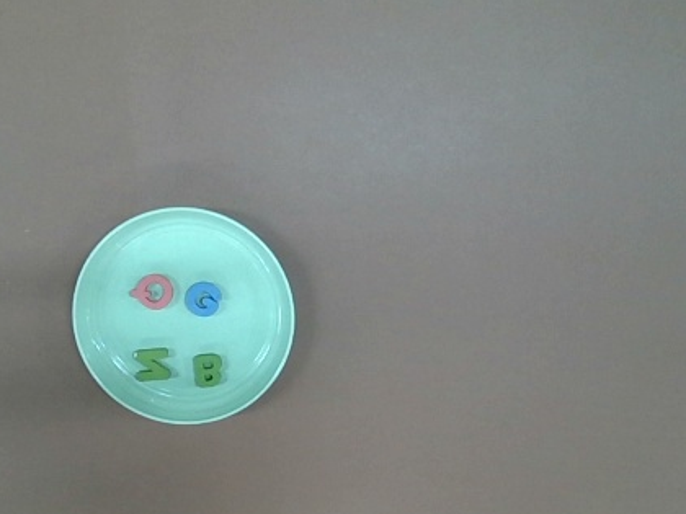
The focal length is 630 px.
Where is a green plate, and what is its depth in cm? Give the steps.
Pixel: (183, 305)
Opposite edges: (72, 315), (293, 315)
Size in pixels = 293 - 72 = 221 px
Physical size ~ 19.7 cm
Depth = focal length * physical size / size in pixels = 630 * 19.7 / 221 = 56.2 cm
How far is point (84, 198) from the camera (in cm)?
56.7
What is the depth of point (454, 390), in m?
0.608
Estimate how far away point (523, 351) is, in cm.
59.9
